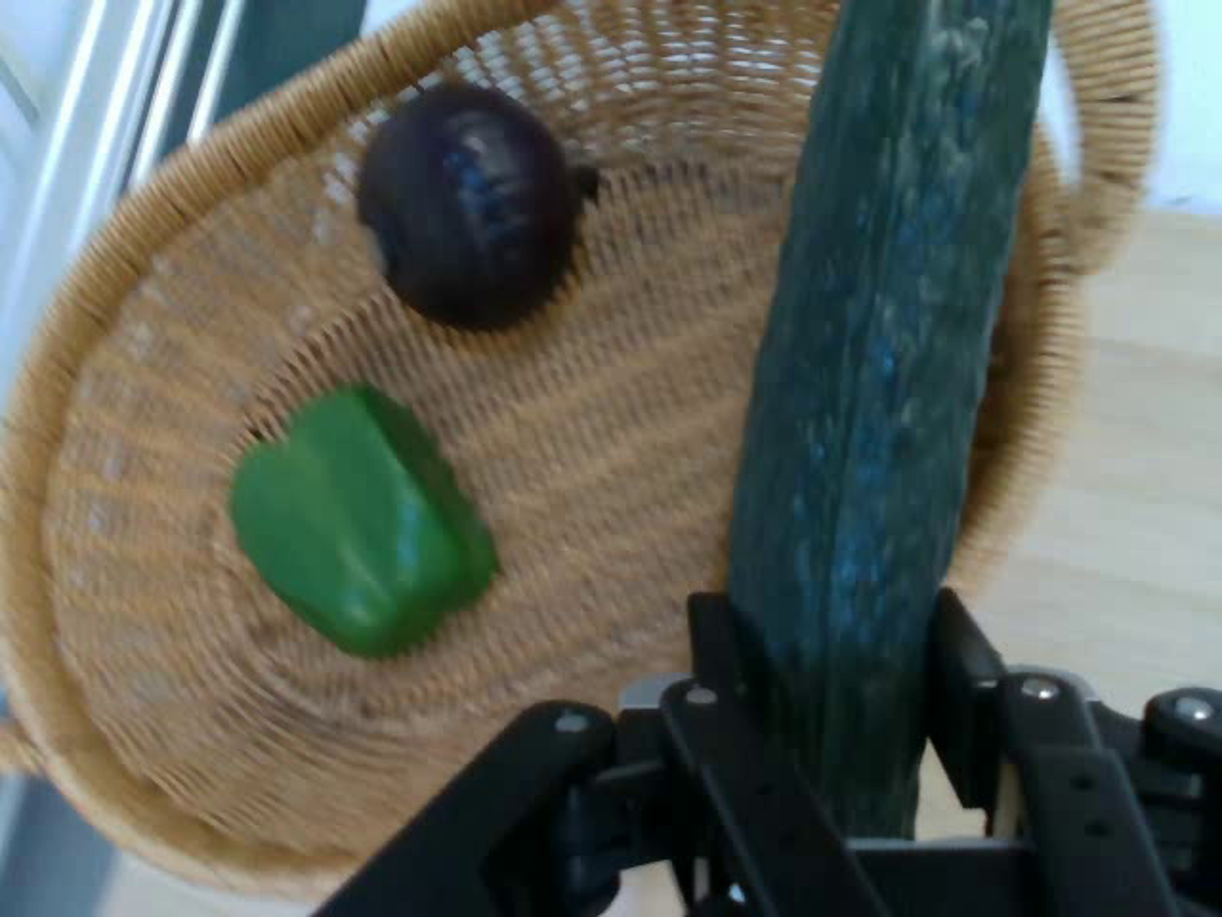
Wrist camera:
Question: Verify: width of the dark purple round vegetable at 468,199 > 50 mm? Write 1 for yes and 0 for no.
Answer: 1

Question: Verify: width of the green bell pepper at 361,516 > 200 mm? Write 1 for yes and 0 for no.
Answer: 0

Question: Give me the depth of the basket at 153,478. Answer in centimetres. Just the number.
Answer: 43.7

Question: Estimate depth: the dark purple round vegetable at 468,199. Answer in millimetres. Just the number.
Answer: 355

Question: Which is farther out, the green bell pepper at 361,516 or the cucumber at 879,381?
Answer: green bell pepper

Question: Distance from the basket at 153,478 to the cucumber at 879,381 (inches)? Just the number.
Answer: 13.8

